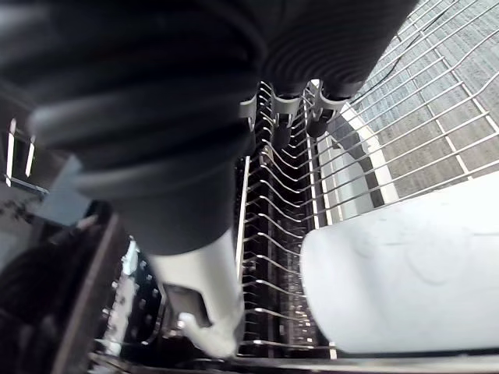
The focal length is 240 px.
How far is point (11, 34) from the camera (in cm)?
3.7
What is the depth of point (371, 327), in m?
0.12
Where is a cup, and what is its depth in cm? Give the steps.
Position in the image: (390, 265)
Edge pixels: (398, 202), (404, 352)
Span in pixels = sqrt((404 - 398)^2 + (352 - 202)^2) = 150 px
True span ≈ 7.0 cm
Depth = focal length * true span / span in pixels = 240 * 7.0 / 150 = 11.2 cm
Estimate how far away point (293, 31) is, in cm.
6.4
